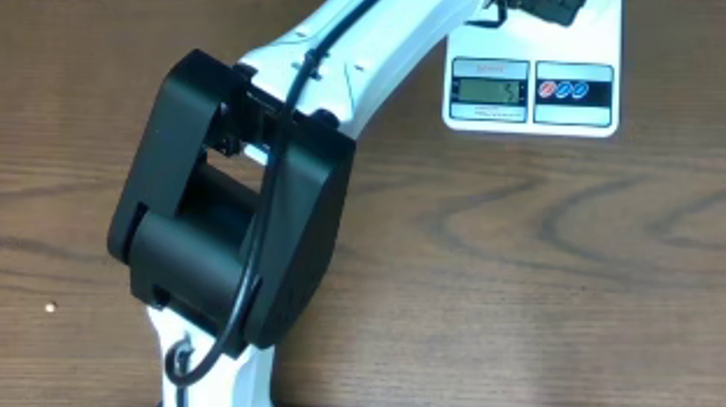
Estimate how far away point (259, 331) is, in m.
0.49
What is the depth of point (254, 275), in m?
0.49
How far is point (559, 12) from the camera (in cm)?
79.1
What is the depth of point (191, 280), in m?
0.50
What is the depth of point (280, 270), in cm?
48.0
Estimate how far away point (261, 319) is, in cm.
48.9
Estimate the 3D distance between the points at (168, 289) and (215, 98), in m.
0.10
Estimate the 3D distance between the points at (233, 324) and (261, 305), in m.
0.02
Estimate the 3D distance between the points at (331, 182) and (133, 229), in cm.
10.8
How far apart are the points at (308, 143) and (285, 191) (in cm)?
2.4
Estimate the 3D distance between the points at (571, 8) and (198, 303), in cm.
38.3
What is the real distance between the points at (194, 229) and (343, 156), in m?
0.09
